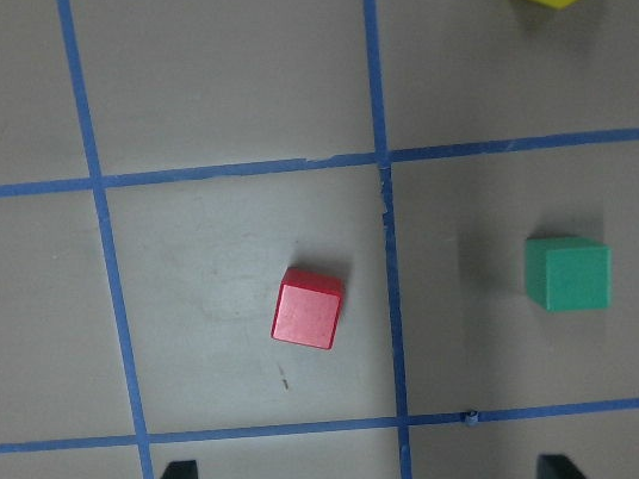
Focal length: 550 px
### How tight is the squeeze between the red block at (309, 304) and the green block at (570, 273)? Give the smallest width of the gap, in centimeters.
15 cm

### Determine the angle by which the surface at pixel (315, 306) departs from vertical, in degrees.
87°

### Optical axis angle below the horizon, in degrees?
81°

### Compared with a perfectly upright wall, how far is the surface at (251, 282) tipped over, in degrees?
90°

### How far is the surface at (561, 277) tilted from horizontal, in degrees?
1°

